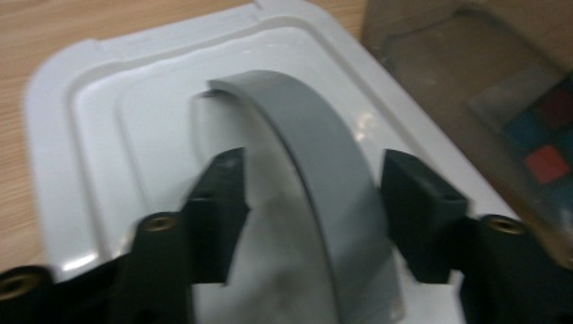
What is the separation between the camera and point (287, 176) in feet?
0.454

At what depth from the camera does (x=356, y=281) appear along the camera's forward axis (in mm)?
89

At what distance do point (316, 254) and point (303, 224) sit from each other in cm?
1.4

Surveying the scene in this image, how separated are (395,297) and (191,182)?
0.094 meters

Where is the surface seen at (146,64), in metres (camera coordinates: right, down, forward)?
(-0.079, -0.055, 0.164)

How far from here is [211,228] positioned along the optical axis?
72 millimetres

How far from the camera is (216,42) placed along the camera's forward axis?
177mm

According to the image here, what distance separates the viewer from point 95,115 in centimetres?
14.5

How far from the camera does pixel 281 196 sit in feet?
0.437

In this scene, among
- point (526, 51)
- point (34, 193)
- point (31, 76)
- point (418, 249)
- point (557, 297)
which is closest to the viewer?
point (557, 297)

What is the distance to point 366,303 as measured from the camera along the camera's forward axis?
93mm

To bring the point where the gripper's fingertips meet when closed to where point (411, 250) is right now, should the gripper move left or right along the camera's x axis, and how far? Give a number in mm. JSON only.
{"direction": "right", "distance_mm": 24}

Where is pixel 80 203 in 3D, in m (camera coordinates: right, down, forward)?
(-0.087, 0.017, 0.123)

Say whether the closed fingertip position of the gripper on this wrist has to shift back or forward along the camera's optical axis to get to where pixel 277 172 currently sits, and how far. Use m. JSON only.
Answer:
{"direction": "forward", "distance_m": 0.026}

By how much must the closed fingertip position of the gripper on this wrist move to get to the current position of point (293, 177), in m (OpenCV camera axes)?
(-0.006, 0.000, 0.025)

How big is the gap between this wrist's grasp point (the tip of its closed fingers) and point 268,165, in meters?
0.033

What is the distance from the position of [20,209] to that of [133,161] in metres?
0.046

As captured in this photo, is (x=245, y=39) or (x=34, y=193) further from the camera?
(x=245, y=39)

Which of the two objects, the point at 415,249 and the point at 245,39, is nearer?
the point at 415,249

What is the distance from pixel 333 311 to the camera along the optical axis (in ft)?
0.368

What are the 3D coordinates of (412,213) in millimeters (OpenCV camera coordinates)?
(33, 14, 77)

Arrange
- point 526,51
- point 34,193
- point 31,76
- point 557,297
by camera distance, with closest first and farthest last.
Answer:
point 557,297 < point 34,193 < point 31,76 < point 526,51

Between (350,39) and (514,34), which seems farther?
(514,34)

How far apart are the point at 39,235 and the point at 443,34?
9.92 inches

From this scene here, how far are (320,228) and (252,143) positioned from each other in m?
0.073

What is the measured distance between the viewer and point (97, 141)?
0.454 feet

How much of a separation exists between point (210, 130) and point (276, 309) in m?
0.088
